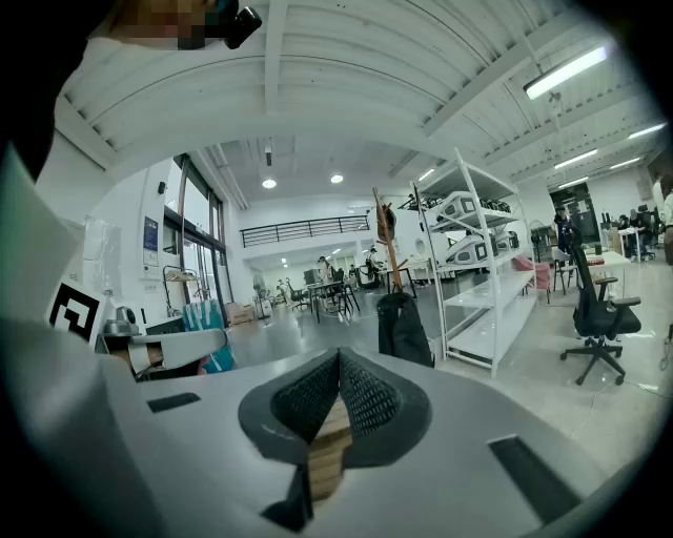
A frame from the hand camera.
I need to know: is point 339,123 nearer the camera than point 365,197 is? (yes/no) Yes.
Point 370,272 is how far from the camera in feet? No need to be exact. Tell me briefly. It's about 21ft away.
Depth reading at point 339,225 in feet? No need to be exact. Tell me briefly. The camera is 23ft from point 339,225.
